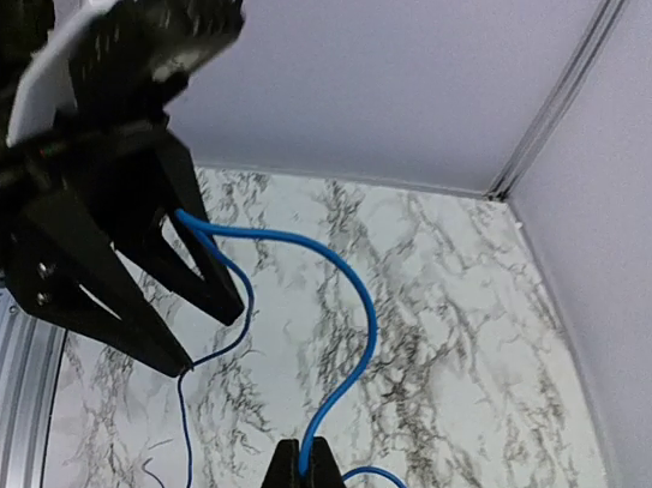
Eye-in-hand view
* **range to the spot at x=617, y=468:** 17 inches
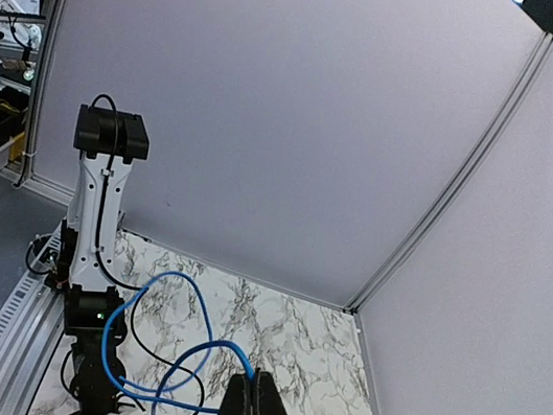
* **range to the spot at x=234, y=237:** 37 inches
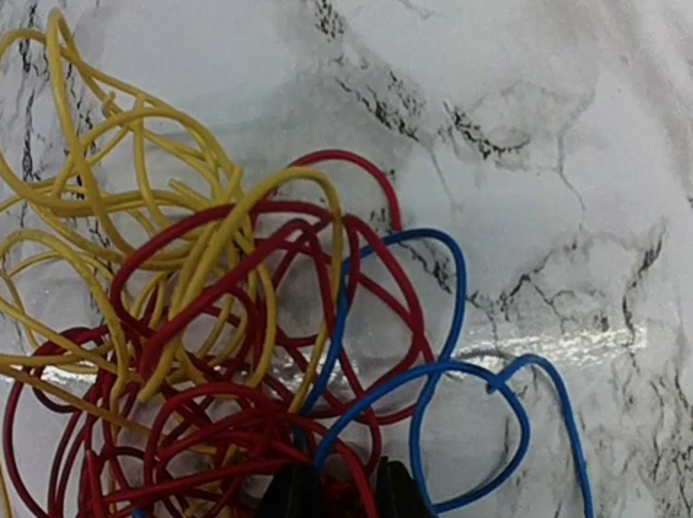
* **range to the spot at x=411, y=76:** 5 inches
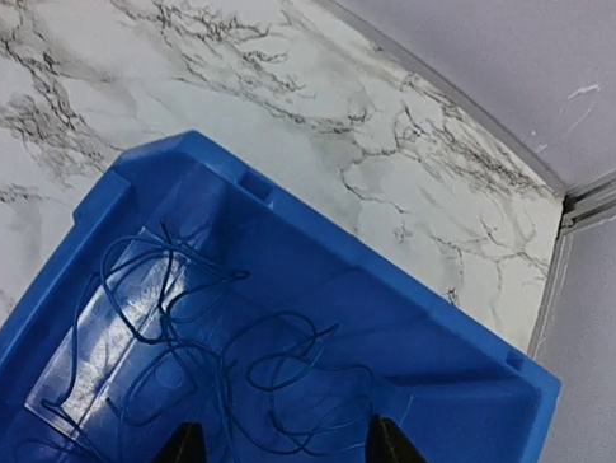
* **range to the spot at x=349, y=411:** 10 inches
